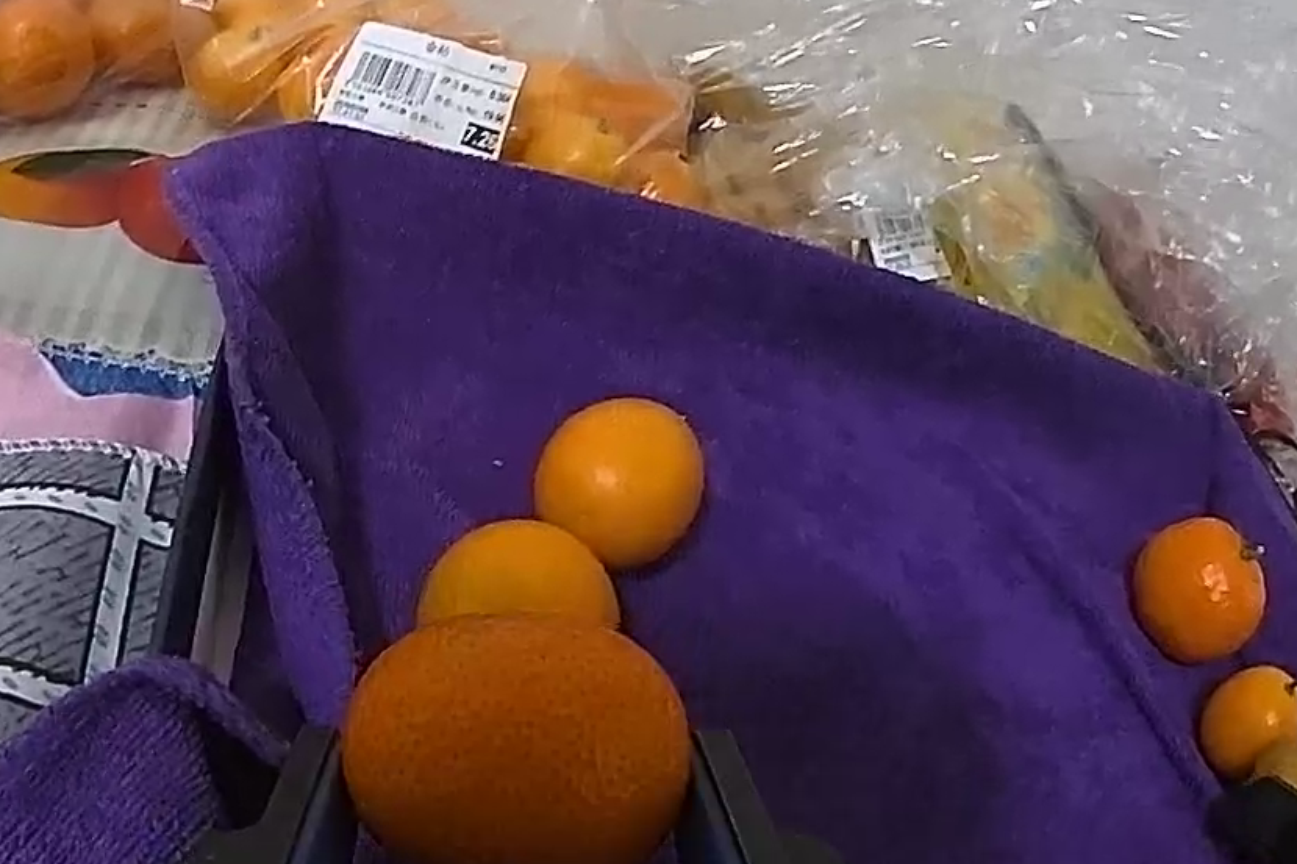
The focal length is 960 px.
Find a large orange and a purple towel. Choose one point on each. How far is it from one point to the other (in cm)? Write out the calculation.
Large orange: at (516, 753), depth: about 9.8 cm
Purple towel: at (899, 585), depth: about 21.8 cm
Offset across the image: about 9.2 cm
Depth offset = 21.8 - 9.8 = 12.0 cm
Straight-line distance = sqrt(offset across the image^2 + depth offset^2) = sqrt(9.2^2 + 12.0^2) = 15.1 cm
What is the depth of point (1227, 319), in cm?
28.5
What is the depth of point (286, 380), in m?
0.166
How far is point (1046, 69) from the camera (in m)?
0.273
